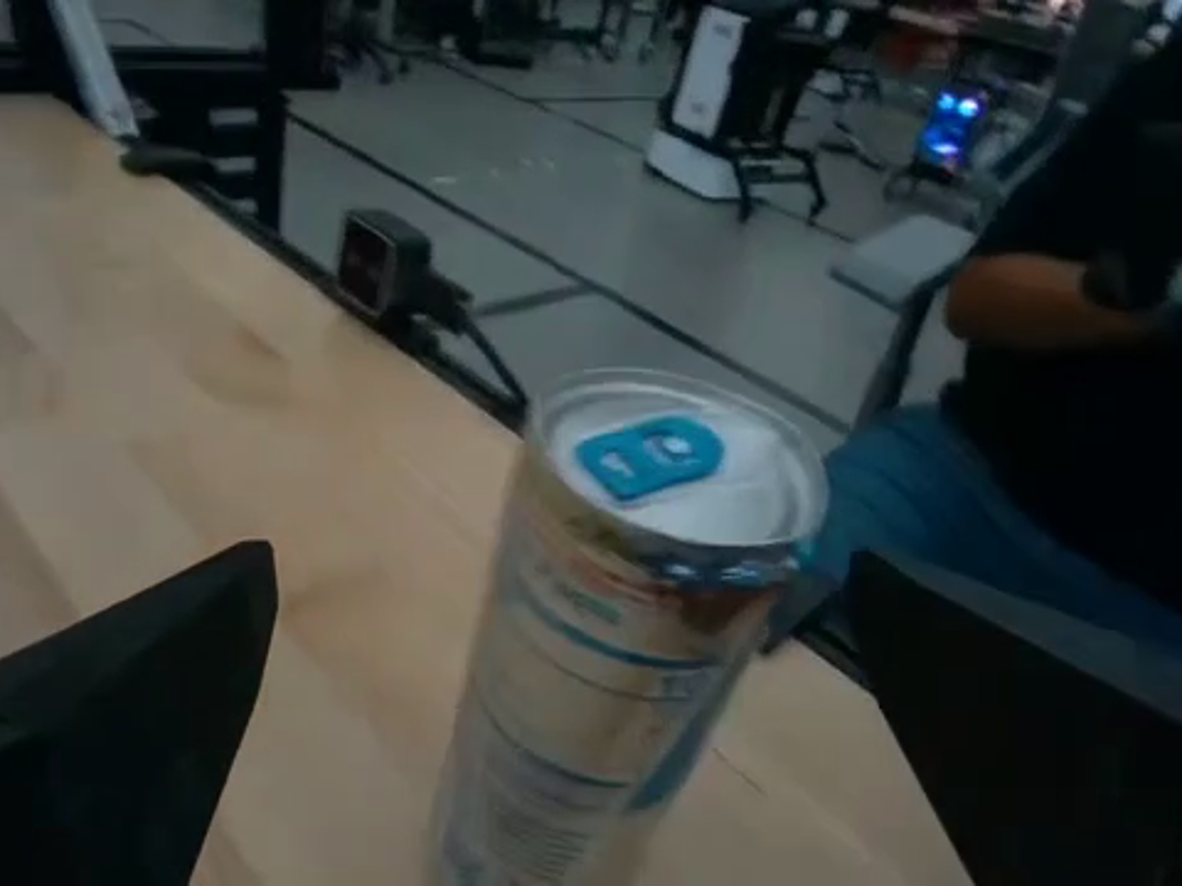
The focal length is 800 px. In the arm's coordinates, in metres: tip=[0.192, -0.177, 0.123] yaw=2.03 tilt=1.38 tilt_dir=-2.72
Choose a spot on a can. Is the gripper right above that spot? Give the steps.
Can: pixel (634, 614)
Where the gripper would land: below the picture
Error right in the picture ≈ 0.013 m
Error up in the picture ≈ 0.015 m
Picture right, in the arm's axes = (cos(yaw), sin(yaw)) = (cos(2.03), sin(2.03)) = (-0.443, 0.896)
Picture up, in the arm's axes = (-sin(yaw), cos(yaw)) = (-0.896, -0.443)
Move = error right * picture right + error up * picture up = 0.013 * (-0.443, 0.896) + 0.015 * (-0.896, -0.443) = (-0.019, 0.005) m
New position = tip + move = (0.192, -0.177) + (-0.019, 0.005) = (0.173, -0.172) m
Length of the move = sqrt((-0.019)^2 + 0.005^2) = 0.01965 m
Lined up (within 0.02 m)? 0.01965 < 0.02, so yes
